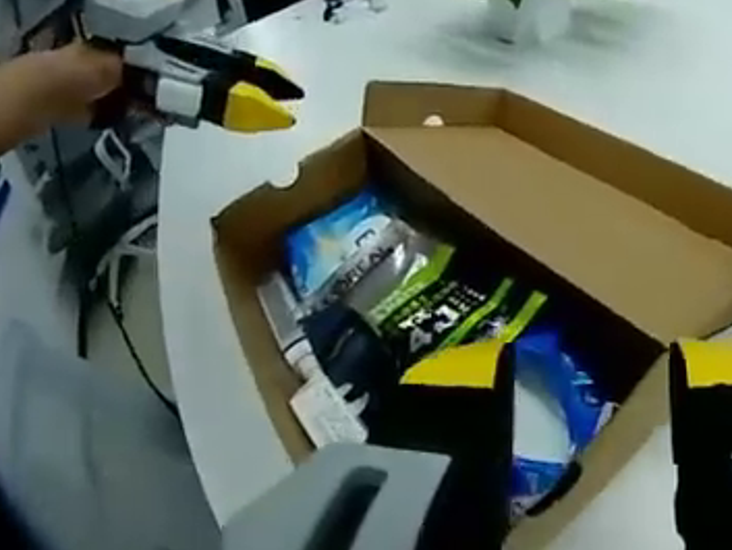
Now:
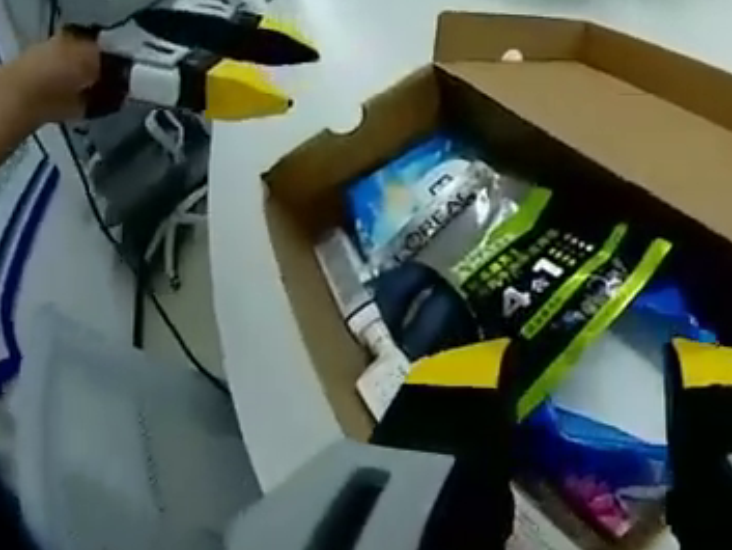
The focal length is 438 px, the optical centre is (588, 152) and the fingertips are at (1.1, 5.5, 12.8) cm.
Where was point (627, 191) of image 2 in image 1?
[511, 251]
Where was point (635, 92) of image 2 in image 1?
[543, 158]
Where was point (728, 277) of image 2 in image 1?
[591, 324]
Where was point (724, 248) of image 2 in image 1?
[583, 300]
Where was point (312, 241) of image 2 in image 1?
[254, 283]
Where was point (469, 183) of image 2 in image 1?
[389, 238]
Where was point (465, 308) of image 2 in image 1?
[380, 345]
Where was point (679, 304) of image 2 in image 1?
[552, 345]
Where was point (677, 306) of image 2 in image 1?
[550, 347]
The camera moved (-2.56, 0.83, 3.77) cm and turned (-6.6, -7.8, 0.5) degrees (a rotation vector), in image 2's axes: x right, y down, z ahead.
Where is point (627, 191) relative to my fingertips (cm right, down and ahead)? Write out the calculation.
Match in image 1: (511, 251)
Lens distortion: small
Without the rotation = (511, 251) rotated by (6.6, 7.8, -0.5) degrees = (573, 198)
Parallax in x = 573 − 627 = -54 px
Pixels from centre = 573 − 588 = -15 px
Depth = (focal length × move right − pixels from centre × move ahead) ÷ parallax = (438 × (-2.56) − (-15) × 3.77) ÷ (-54) = (-1121.28 − (-56.55)) ÷ (-54) = -1064.73 ÷ (-54) = 19.7 cm
Right of the camera = (x − centre x) × depth ÷ focal length = (627 − 588) × 19.7 ÷ 438 = 1.8 cm
Down from the camera = (y − centre y) × depth ÷ focal length = (191 − 152) × 19.7 ÷ 438 = 1.8 cm
From the fingertips = (right, down, depth) − fingertips = (1.8, 1.8, 19.7) − (1.1, 5.5, 12.8) = (0.7, -3.7, 6.9) cm
If I closed now, would that point be between the fingertips? no
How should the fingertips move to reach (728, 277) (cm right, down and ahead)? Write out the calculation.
Match in image 1: (591, 324)
Lens distortion: too large to triangulate
Depth by eye ≈ 16.2 cm
Right of the camera ≈ 5.6 cm
Down from the camera ≈ 4.9 cm
From the fingertips = (right, down, depth) − fingertips = (5.6, 4.9, 16.2) − (1.1, 5.5, 12.8) = (4.5, -0.6, 3.4) cm
If I closed now, would that point be between the fingertips? no
